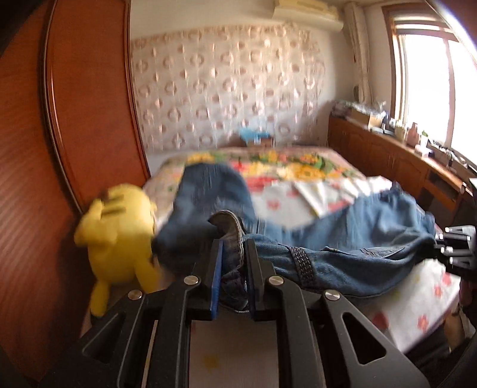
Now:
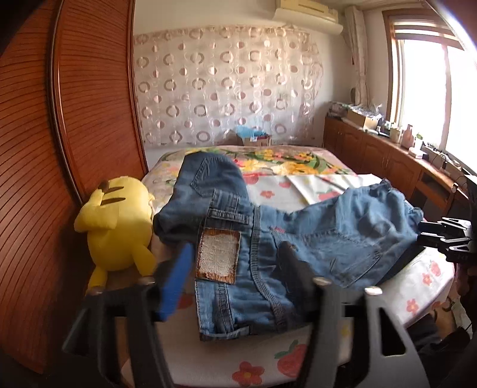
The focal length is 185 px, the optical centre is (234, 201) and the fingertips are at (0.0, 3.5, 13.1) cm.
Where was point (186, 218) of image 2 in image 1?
[187, 238]
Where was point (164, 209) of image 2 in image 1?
[164, 228]
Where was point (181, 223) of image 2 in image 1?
[181, 243]
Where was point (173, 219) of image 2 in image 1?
[173, 239]
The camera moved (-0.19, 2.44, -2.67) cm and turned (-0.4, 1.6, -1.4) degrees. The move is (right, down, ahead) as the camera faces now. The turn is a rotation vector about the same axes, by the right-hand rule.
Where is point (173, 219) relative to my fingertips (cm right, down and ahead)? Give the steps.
Match in image 1: (173, 239)
Lens distortion: too large to triangulate
Estimated depth ≈ 26.6 cm
Right of the camera ≈ -9.2 cm
Down from the camera ≈ 2.7 cm
Offset = (right, down, depth) - fingertips = (-9.2, 2.7, 26.6) - (0.0, 3.5, 13.1) = (-9.2, -0.8, 13.5) cm
Between the fingers? no
